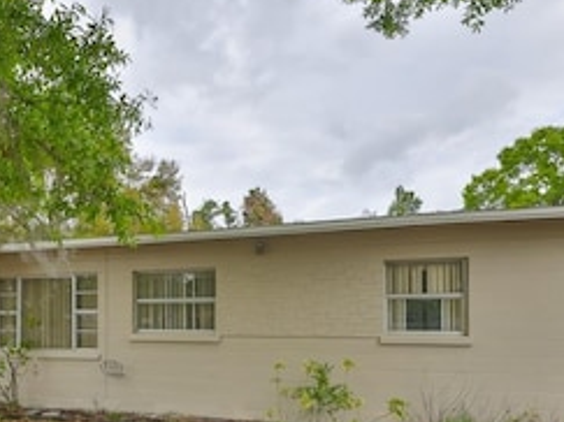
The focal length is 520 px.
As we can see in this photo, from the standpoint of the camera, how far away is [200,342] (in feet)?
24.6

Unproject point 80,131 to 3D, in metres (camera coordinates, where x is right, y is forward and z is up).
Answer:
(-1.64, 4.03, 0.60)

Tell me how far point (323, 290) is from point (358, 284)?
0.47 m

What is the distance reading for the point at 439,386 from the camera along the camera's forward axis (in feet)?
22.9

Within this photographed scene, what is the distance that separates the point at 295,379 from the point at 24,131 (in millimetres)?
4999

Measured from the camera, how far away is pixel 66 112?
4010mm

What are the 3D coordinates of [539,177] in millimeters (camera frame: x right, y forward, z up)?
(9427, 23240, 816)

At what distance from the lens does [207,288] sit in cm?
780

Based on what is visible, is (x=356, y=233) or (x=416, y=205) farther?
(x=416, y=205)

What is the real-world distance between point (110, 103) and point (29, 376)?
5613 millimetres

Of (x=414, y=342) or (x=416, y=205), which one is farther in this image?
(x=416, y=205)

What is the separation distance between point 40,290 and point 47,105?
16.9 feet

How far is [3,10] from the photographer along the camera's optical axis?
12.2 feet

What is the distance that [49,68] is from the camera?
4121 millimetres

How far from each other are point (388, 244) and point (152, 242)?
10.9 ft

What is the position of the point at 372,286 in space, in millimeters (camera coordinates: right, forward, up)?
(1112, 7368, -1120)

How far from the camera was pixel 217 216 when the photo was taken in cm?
2690

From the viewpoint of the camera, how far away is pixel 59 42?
414 centimetres

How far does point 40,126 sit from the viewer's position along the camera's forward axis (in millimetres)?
3900

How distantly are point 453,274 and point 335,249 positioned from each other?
1.53 meters
